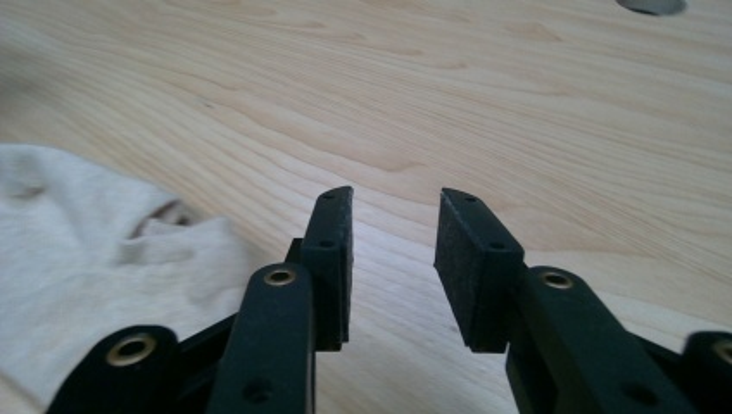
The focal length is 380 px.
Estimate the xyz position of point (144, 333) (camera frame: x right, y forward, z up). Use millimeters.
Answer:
(-36, 61, -21)

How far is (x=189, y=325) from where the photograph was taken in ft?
0.44

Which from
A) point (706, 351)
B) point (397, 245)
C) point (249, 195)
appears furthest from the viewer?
point (249, 195)

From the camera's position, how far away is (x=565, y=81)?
0.764 feet

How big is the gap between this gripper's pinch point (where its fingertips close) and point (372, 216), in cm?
6.4

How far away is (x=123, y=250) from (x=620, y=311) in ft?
0.67

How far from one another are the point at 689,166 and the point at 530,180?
0.08 m

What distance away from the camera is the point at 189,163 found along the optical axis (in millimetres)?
205

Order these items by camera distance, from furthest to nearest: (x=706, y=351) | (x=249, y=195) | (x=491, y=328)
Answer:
(x=249, y=195) > (x=491, y=328) > (x=706, y=351)

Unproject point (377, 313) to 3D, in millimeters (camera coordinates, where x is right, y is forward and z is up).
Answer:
(5, 147, -42)

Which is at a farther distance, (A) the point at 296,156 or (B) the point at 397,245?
(A) the point at 296,156

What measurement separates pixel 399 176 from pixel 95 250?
143mm

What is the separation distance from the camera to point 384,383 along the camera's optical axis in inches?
5.18

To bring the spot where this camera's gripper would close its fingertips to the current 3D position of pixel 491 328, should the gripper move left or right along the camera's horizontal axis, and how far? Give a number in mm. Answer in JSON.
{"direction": "right", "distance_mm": 18}

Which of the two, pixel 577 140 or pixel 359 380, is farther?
pixel 577 140

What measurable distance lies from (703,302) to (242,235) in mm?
192

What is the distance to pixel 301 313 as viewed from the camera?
62mm

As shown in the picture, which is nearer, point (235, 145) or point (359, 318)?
point (359, 318)

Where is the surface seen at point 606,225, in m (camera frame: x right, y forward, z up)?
(0.108, 0.167, -0.008)

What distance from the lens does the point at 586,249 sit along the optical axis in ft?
0.53

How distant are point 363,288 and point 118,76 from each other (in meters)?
0.24

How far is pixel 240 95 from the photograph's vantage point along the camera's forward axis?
0.24 meters

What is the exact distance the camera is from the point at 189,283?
150 millimetres

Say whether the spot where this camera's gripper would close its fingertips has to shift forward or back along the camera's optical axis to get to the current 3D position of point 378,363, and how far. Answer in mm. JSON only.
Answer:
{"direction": "forward", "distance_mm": 24}

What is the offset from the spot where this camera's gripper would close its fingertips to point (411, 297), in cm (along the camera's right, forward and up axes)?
(1.0, 3.8, -3.0)

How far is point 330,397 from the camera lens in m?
0.13

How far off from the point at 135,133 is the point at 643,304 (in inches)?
10.62
